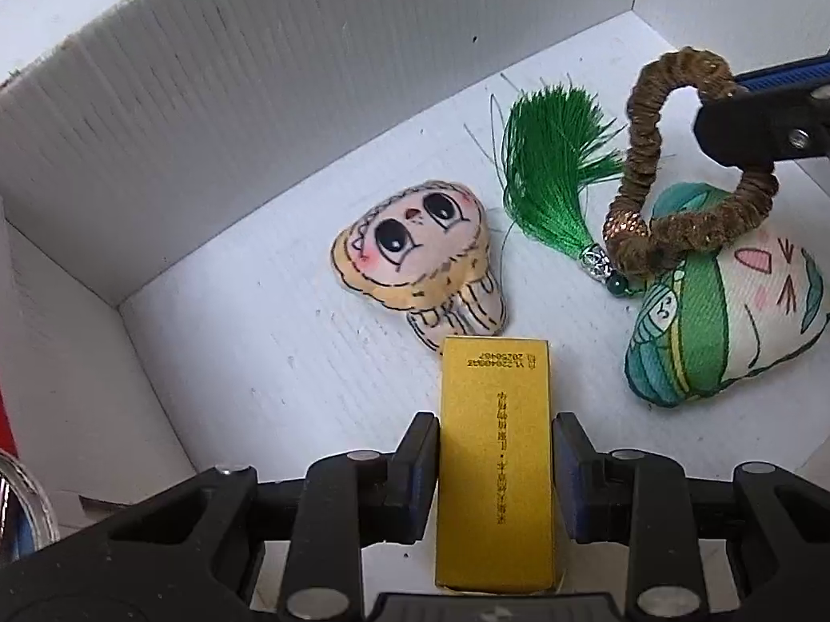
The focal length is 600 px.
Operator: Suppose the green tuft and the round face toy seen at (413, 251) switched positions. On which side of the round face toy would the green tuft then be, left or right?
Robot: Left.
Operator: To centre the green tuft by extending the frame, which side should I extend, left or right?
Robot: Right.
